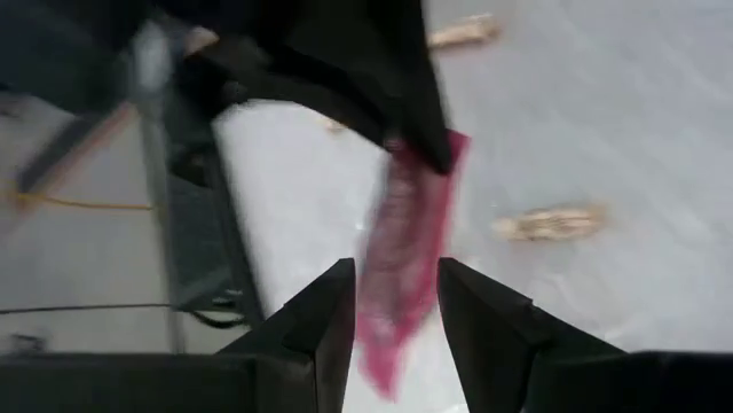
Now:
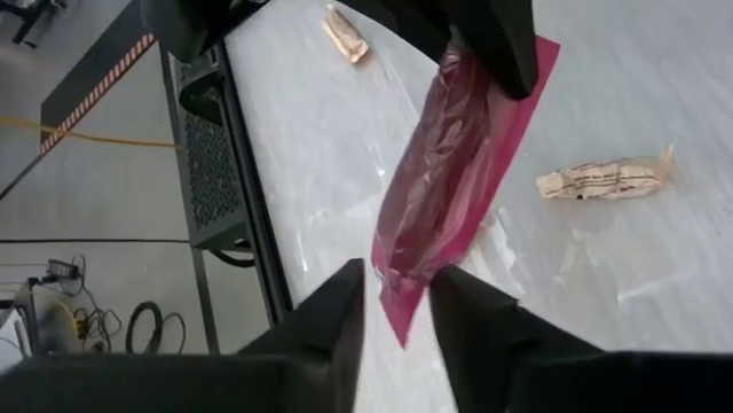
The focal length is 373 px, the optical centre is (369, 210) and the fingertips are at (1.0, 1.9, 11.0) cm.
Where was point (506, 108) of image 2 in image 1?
[437, 180]
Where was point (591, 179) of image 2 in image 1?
[538, 222]
